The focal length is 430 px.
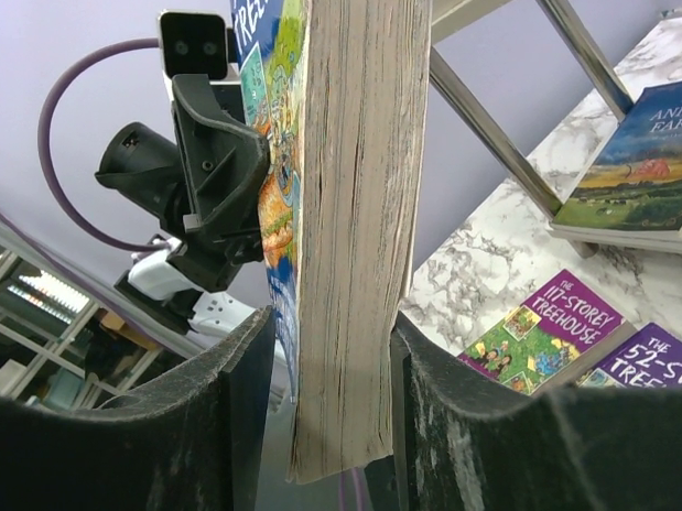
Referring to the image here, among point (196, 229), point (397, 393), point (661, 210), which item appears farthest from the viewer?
point (661, 210)

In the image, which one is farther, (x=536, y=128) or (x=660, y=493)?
(x=536, y=128)

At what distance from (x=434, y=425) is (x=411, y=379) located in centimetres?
2.7

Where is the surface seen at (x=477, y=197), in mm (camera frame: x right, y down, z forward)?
(265, -112, 837)

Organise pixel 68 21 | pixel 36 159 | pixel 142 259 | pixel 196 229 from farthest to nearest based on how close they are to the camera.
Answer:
1. pixel 36 159
2. pixel 68 21
3. pixel 142 259
4. pixel 196 229

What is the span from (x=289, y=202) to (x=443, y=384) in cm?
10.1

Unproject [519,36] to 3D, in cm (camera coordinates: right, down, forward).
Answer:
(31.2, -38.3, 74.9)

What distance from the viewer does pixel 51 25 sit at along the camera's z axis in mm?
643

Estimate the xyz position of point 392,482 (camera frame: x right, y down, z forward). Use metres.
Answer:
(0.066, 0.289, 0.543)

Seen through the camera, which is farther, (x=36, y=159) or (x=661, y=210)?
(x=36, y=159)

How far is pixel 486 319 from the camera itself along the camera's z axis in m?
0.602

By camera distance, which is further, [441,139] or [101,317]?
[101,317]

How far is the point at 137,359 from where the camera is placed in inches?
92.22

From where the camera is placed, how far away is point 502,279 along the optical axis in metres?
0.629

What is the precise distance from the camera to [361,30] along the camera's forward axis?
104 millimetres

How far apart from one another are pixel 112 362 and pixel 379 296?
8.495 ft

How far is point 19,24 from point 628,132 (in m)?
0.844

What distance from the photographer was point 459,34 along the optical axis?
73.3 cm

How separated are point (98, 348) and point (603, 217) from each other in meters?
2.496

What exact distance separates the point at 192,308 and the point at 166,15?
40.9 centimetres

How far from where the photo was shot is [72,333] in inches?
91.88

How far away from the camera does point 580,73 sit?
0.786 meters

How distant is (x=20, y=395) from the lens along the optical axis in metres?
2.202
